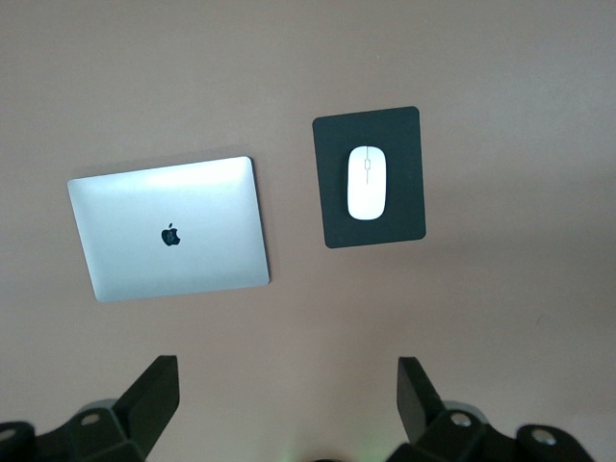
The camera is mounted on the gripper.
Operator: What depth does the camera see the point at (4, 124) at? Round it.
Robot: Roughly 59 centimetres.
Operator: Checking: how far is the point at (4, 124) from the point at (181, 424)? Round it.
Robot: roughly 60 centimetres
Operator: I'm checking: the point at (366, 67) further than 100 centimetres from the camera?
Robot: No.
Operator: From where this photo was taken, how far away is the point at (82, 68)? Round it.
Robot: Somewhere near 57 centimetres.
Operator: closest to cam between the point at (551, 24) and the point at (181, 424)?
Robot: Should be the point at (551, 24).
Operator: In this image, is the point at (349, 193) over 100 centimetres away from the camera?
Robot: No.
